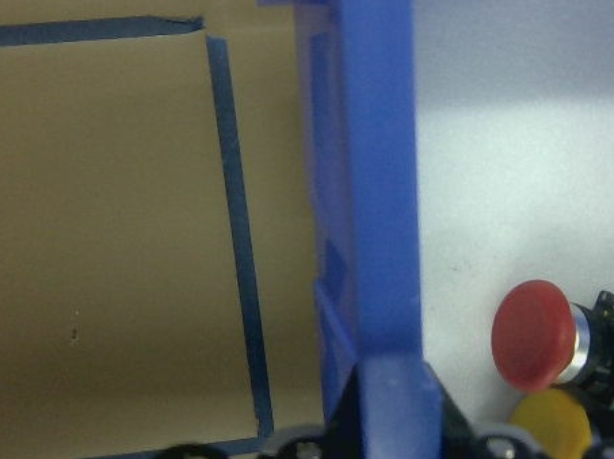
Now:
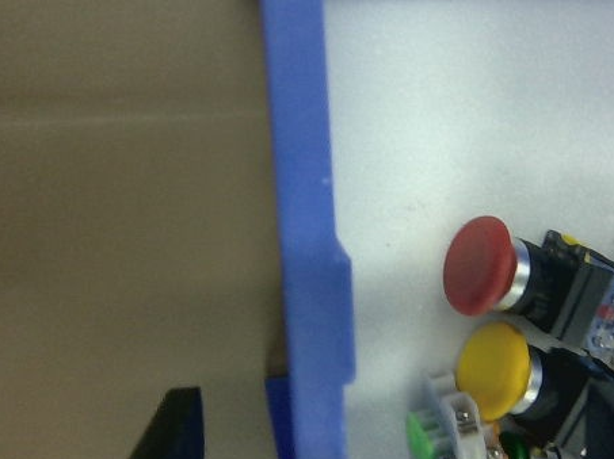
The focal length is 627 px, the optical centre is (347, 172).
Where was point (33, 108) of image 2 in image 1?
out of view
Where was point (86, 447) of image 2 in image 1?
out of view
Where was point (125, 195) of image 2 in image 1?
out of view
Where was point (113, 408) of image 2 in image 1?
out of view
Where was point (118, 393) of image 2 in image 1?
out of view
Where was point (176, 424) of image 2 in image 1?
on the gripper
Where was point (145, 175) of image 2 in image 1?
out of view
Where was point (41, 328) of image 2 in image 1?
out of view
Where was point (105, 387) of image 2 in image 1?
out of view
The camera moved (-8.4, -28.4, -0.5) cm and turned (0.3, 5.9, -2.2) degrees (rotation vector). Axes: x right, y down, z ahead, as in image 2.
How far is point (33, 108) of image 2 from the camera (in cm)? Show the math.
Same point in image 1: out of view, so can't triangulate
Depth by eye ≈ 22.1 cm
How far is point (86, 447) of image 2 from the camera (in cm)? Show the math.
Same point in image 1: out of view, so can't triangulate
Depth by eye ≈ 24.9 cm
